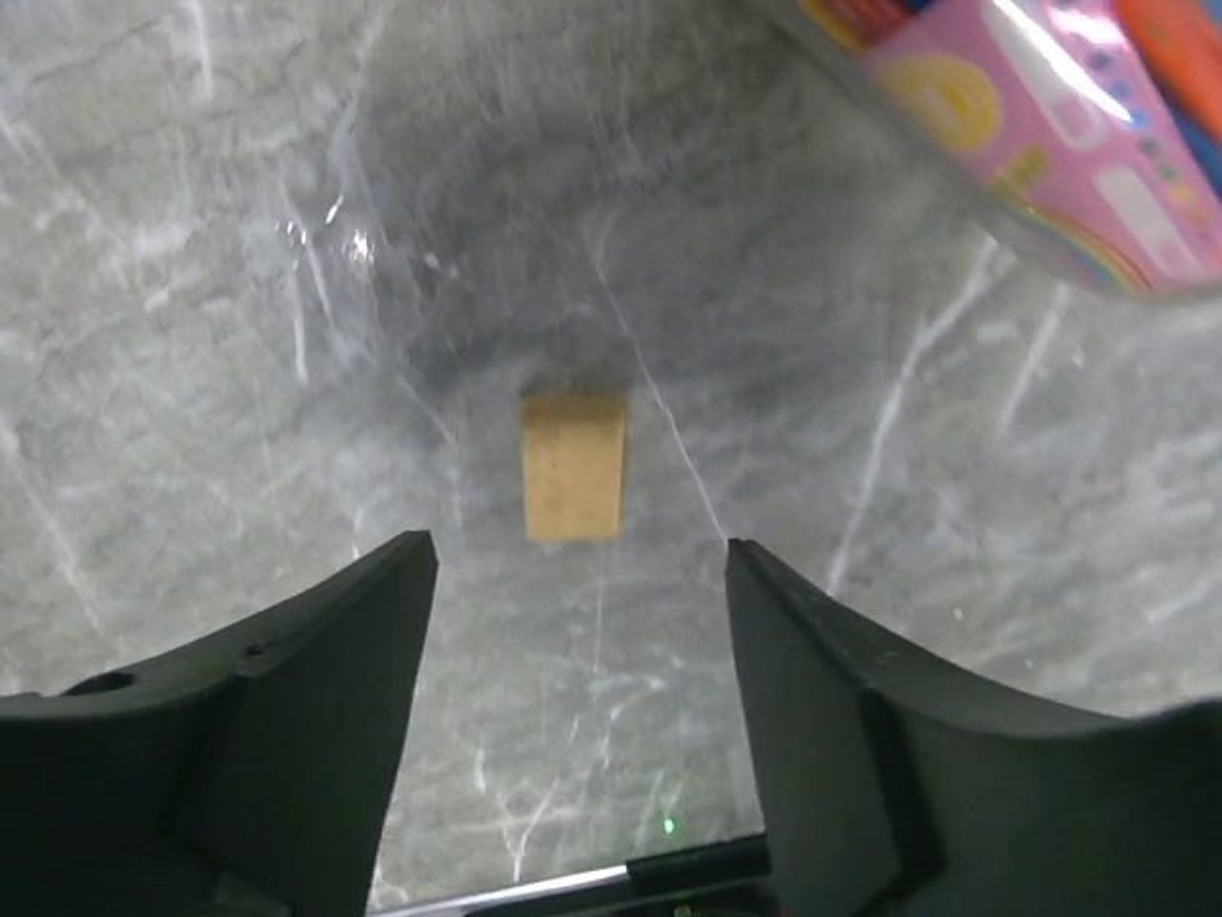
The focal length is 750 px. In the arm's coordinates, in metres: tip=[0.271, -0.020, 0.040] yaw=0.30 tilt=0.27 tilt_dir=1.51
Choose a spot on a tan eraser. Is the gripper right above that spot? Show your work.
Tan eraser: at (573, 463)
Going straight down, the gripper lands at: (574, 491)
Offset right in the picture ~ -0.001 m
Offset up in the picture ~ 0.009 m
Picture right, in the arm's axes = (cos(yaw), sin(yaw)) = (cos(0.30), sin(0.30)) = (0.955, 0.296)
Picture up, in the arm's axes = (-sin(yaw), cos(yaw)) = (-0.296, 0.955)
Move = offset right * picture right + offset up * picture up = -0.001 * (0.955, 0.296) + 0.009 * (-0.296, 0.955) = (-0.004, 0.008) m
Goal = tip + move = (0.271, -0.020) + (-0.004, 0.008) = (0.267, -0.012) m
Length of the move = sqrt((-0.004)**2 + 0.008**2) = 0.009 m
Lined up (within 0.02 m)? 0.009 < 0.02, so yes
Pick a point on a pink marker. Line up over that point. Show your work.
Pink marker: at (1041, 163)
Going straight down, the gripper lands at: (574, 491)
Offset right in the picture ~ 0.064 m
Offset up in the picture ~ 0.075 m
Picture right, in the arm's axes = (cos(yaw), sin(yaw)) = (cos(0.30), sin(0.30)) = (0.955, 0.296)
Picture up, in the arm's axes = (-sin(yaw), cos(yaw)) = (-0.296, 0.955)
Move = offset right * picture right + offset up * picture up = 0.064 * (0.955, 0.296) + 0.075 * (-0.296, 0.955) = (0.039, 0.091) m
Goal = tip + move = (0.271, -0.020) + (0.039, 0.091) = (0.310, 0.071) m
Length of the move = sqrt(0.039**2 + 0.091**2) = 0.099 m
Lined up before the move (within 0.02 m)? 0.099 >= 0.02, so no
